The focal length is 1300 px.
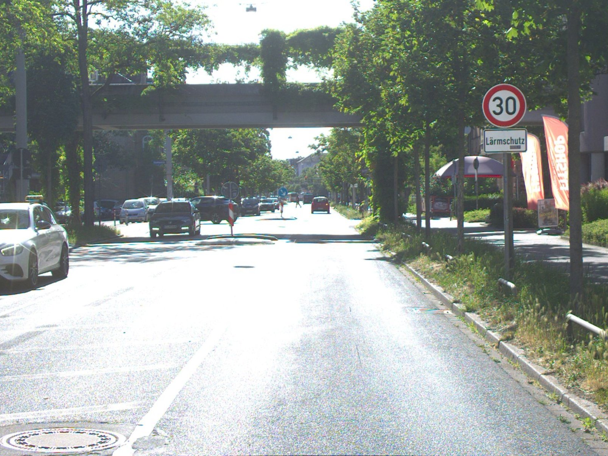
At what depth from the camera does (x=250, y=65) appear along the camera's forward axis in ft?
198

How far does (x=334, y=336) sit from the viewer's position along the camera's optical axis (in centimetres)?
1490

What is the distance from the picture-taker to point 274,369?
11.9 m

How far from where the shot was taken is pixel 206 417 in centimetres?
924

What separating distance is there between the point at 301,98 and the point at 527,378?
43.7 metres

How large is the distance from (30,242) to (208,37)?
27.3 metres

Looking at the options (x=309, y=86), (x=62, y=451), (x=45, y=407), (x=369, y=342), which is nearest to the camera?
(x=62, y=451)

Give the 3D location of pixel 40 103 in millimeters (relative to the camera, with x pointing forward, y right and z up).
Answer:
(45002, -9065, 4253)

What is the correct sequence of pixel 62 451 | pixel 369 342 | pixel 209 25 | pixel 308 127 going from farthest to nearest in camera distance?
pixel 308 127 → pixel 209 25 → pixel 369 342 → pixel 62 451

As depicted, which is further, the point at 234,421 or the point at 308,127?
the point at 308,127

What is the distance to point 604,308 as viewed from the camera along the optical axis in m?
13.2

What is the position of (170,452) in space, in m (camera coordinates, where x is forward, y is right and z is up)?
(7.97, -0.82, -1.36)

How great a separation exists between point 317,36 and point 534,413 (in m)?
46.6

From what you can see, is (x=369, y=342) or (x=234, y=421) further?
(x=369, y=342)

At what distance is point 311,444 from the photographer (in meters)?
8.34

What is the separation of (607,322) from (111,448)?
5.77 meters

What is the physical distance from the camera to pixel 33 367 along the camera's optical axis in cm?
1192

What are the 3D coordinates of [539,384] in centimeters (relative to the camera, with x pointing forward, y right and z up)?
(1150, 208, -138)

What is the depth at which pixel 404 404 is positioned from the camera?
1010cm

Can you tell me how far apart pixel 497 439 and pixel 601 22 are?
25.2 feet

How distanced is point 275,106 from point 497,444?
47.7m

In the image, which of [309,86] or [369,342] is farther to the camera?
[309,86]

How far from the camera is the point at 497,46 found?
69.5 feet
